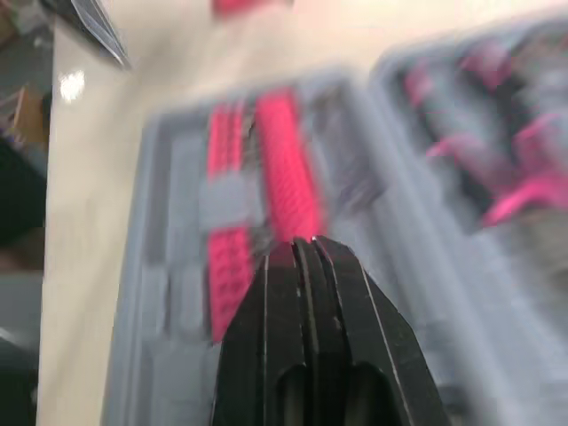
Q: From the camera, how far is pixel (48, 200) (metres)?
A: 0.185
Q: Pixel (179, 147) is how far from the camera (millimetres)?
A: 179
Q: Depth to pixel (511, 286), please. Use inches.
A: 4.1
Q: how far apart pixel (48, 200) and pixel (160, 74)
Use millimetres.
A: 108
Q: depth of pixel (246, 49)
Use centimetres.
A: 23.2
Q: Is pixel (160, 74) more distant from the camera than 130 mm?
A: Yes
